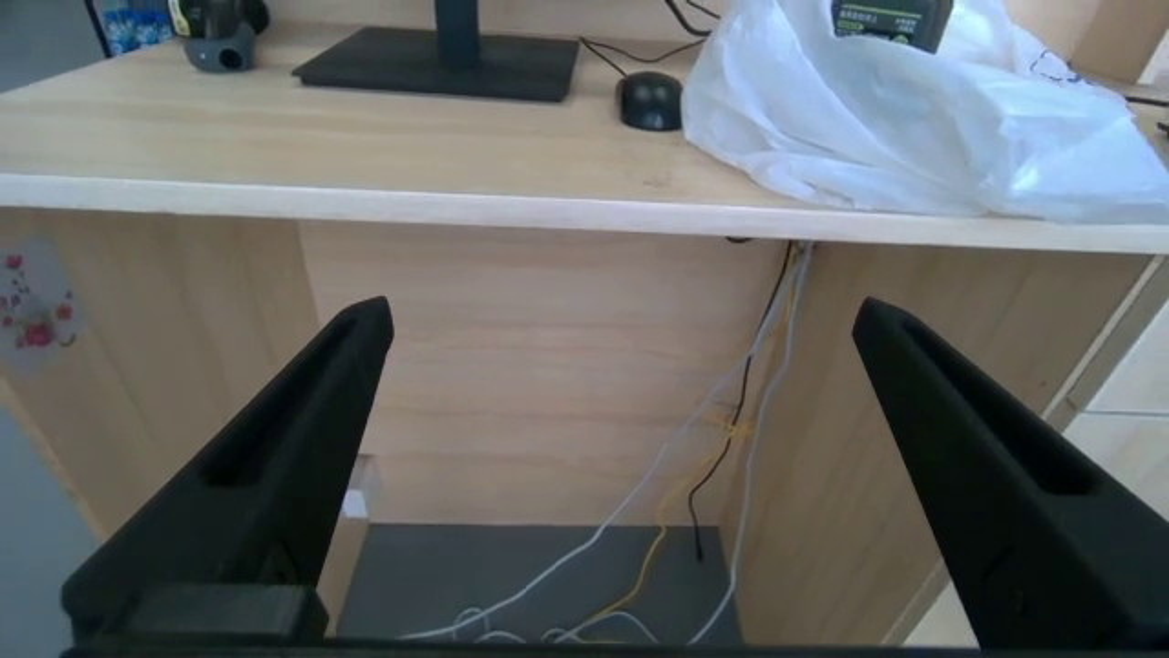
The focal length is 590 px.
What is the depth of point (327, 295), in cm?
89.4
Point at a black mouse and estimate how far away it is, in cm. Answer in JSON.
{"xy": [647, 90], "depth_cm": 44.2}
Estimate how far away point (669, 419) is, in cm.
105.6
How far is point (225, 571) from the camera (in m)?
0.067
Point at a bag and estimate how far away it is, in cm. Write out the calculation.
Location: (866, 125)
Edge pixels: (685, 90), (1130, 117)
Span in pixels = √((1130 - 685)² + (117 - 90)²) = 446 px
Physical span ≈ 24.0 cm
Distance = focal length · physical span / span in pixels = 590 · 24.0 / 446 = 31.7 cm
